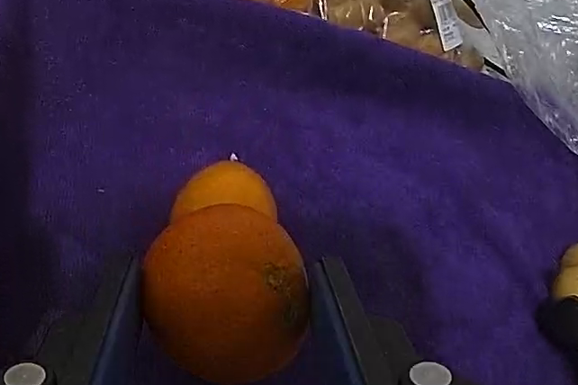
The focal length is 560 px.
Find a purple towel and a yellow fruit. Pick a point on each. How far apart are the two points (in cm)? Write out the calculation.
Purple towel: pixel (81, 85), depth ≈ 19.1 cm
Yellow fruit: pixel (226, 182), depth ≈ 15.8 cm
Offset in the image plane ≈ 6.0 cm
Depth offset = 19.1 − 15.8 = 3.3 cm
Total distance = √(offset in the image plane² + depth offset²) = √(6.0² + 3.3²) = 6.8 cm
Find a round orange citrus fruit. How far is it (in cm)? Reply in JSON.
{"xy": [226, 291], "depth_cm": 11.1}
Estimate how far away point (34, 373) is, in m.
0.076
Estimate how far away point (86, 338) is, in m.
0.087
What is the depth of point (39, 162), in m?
0.167
